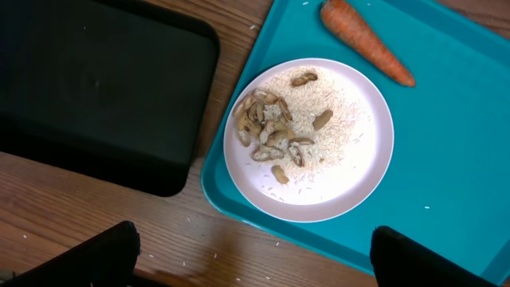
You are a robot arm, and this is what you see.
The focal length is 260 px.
<question>The teal tray at (447,176) and the carrot at (346,24): which one is farther from the gripper's fingertips?
(A) the teal tray
(B) the carrot</question>
<answer>(A) the teal tray</answer>
<question>Is the gripper's fingertip position short of the pale plate at (330,194) after moving 8 cm forward?
(A) No
(B) Yes</question>
<answer>(B) Yes</answer>
<question>gripper needs to avoid the pale plate at (330,194) — move left or right?
(A) left
(B) right</question>
<answer>(A) left</answer>
<question>With respect to the picture, does the carrot at (346,24) head down or up to reach the pale plate at (330,194)?
(A) up
(B) down</question>
<answer>(B) down</answer>
